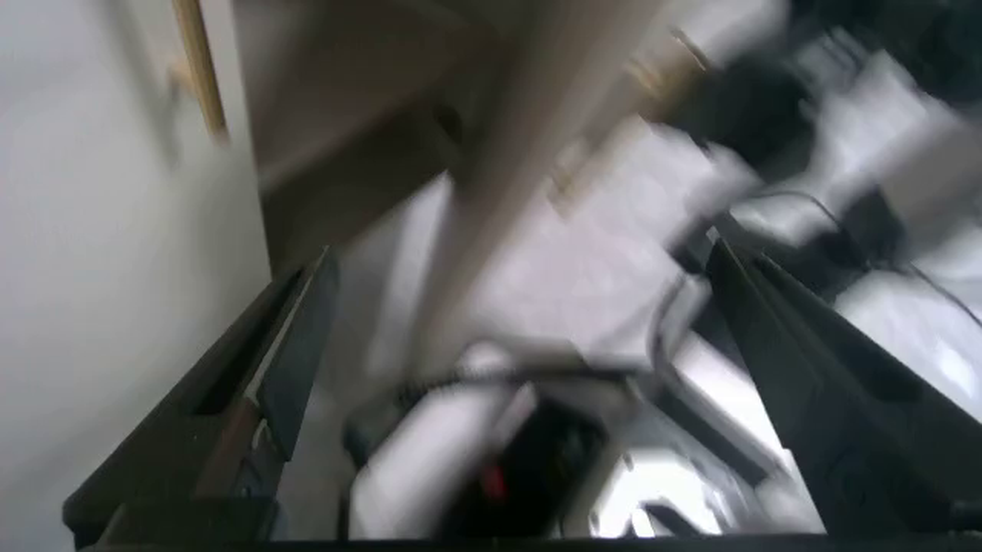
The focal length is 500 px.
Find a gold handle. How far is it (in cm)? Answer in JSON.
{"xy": [192, 71], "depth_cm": 26.0}
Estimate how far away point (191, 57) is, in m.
0.252
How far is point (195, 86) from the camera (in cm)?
26.9
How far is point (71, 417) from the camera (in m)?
0.435
